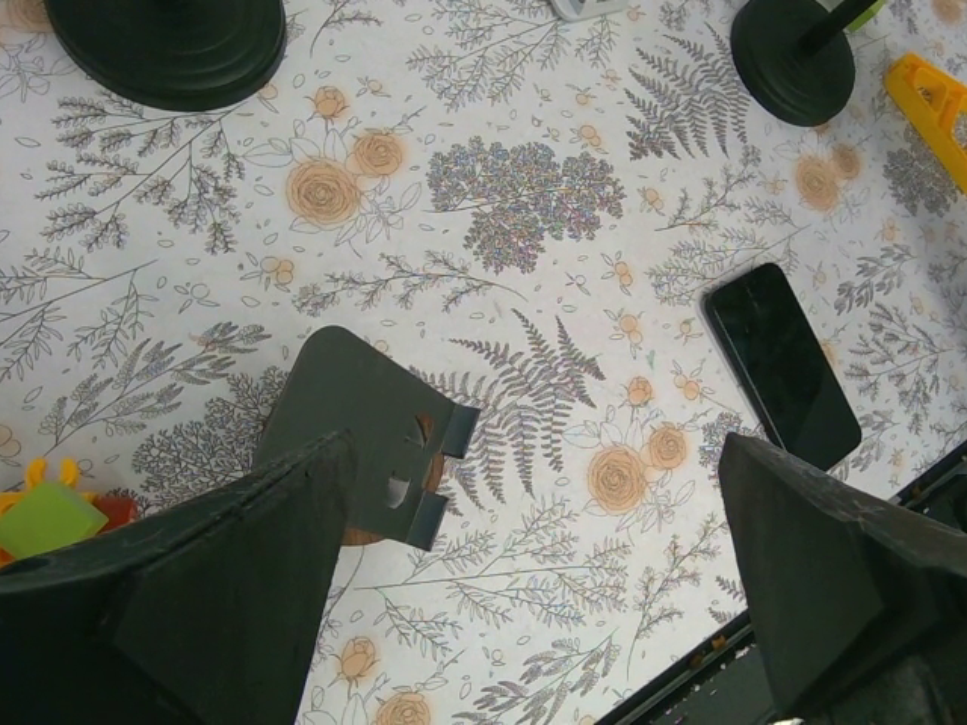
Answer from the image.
[request] To slide the black phone horizontally in the image until it touches the green block at column 52, row 520, which way does the black phone move, right or left?
[reply] left
[request] If the wrist rolled 180 degrees so the camera is upside down, would the black phone show up to the right or left of the green block at column 52, row 520?
[reply] left
[request] If rows were numbered upward starting from the bottom edge, which of the black phone or the green block at column 52, row 520 would be in a higher-numbered row?
[reply] the black phone
